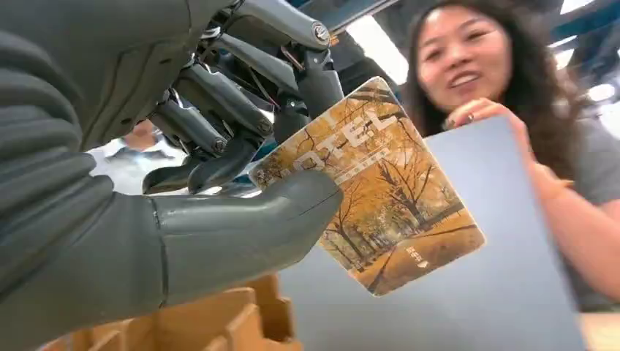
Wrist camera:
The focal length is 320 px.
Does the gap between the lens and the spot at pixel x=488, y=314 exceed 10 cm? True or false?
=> true
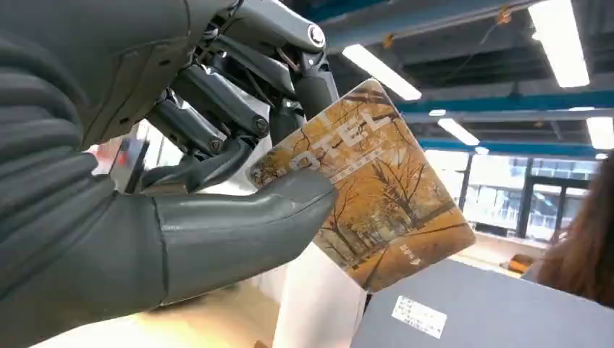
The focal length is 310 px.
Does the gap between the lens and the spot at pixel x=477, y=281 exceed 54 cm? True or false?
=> false
